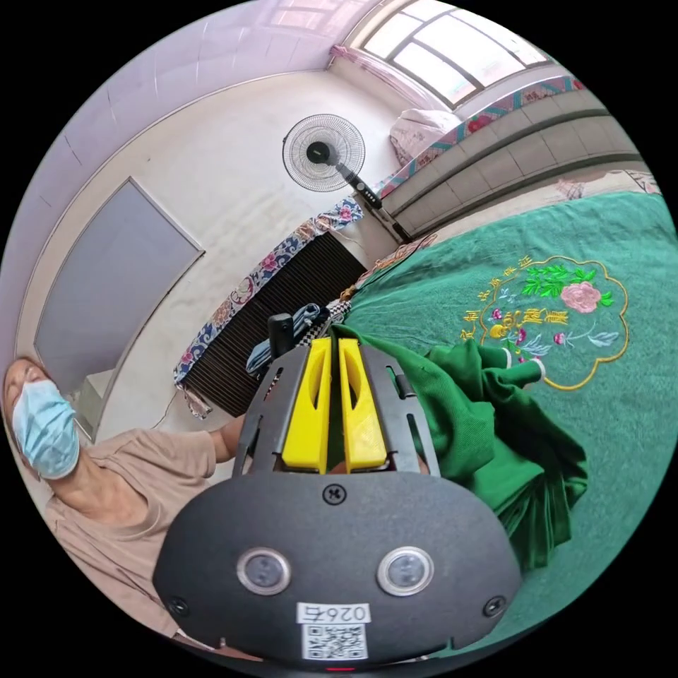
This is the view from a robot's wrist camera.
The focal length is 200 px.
Find the depth of point (231, 254). A rough figure will do. Say it as you would aloud. Five feet
depth of point (431, 181)
A rough figure will do. Say it as you would aloud. Four feet
Estimate the real-world distance between point (244, 197) and point (431, 181). A rough figure will do. Say it as you would aloud. Five feet
Give me the range from the camera to point (170, 386). A rough figure will do. Say it as you would aloud. Four feet
Estimate depth: point (234, 399). A rough figure will do. Say it as you would aloud. Five feet
What's the distance from my viewpoint to point (358, 324)? A rough figure will do. Say it as you would aloud. Three feet
Checking: how far is point (244, 197) from my camera right now? A rough figure will do. Say it as you would aloud. Five feet
How far is point (170, 386) from point (378, 287)? A rough figure will do. Say it as you would aloud. Six feet
